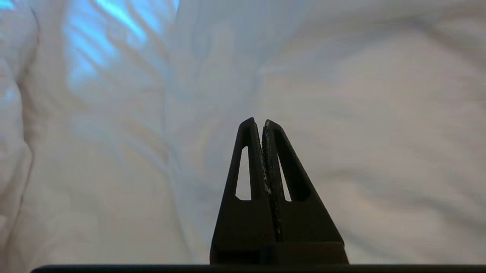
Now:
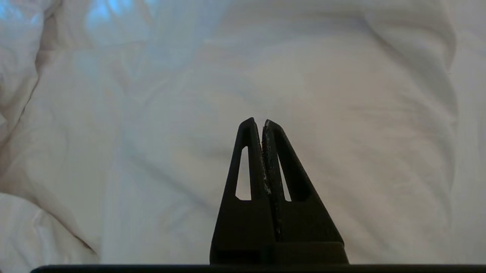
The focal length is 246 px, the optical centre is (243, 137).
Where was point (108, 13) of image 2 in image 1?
[91, 67]
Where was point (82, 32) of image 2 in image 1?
[67, 94]
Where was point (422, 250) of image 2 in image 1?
out of view
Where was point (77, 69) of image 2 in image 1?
[77, 135]
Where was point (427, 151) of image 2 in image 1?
out of view
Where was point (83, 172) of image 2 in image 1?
[128, 247]
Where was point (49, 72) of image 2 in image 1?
[42, 148]
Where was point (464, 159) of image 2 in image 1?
out of view
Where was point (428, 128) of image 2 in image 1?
out of view
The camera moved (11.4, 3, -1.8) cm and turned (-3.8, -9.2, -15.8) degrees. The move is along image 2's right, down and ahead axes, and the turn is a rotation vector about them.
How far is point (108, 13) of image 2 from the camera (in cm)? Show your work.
Same point in image 1: (91, 67)
Lens distortion: small
Without the rotation = (91, 67) rotated by (3.8, 9.2, 15.8) degrees = (162, 23)
Parallax in x = 162 - 108 = 54 px
Pixels from centre = 162 - 243 = -81 px
Depth = (focal length · move right - pixels from centre · move ahead) / parallax = (246 · 11.4 - (-81) · (-1.8)) / 54 = (2804.4 - 145.8) / 54 = 2658.6 / 54 = 49.2 cm
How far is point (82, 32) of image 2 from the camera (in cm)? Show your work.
Same point in image 1: (67, 94)
Lens distortion: small
Without the rotation = (67, 94) rotated by (3.8, 9.2, 15.8) degrees = (136, 44)
Parallax in x = 136 - 82 = 54 px
Pixels from centre = 136 - 243 = -107 px
Depth = (focal length · move right - pixels from centre · move ahead) / parallax = (246 · 11.4 - (-107) · (-1.8)) / 54 = (2804.4 - 192.6) / 54 = 2611.8 / 54 = 48.4 cm
